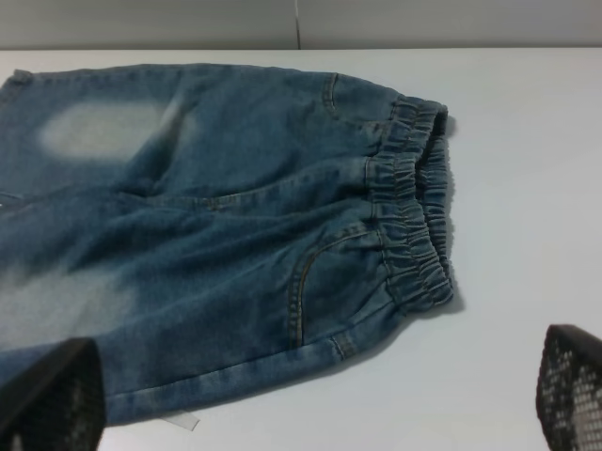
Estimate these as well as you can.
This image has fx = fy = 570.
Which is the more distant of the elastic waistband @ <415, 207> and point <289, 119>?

point <289, 119>

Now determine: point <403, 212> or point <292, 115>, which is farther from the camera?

point <292, 115>

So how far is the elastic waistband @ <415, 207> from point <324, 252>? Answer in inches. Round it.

3

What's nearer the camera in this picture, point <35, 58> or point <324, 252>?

point <324, 252>

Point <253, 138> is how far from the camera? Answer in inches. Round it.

22

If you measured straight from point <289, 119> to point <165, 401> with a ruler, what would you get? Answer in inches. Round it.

11

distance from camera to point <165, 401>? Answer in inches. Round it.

15

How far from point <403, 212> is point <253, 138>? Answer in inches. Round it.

7

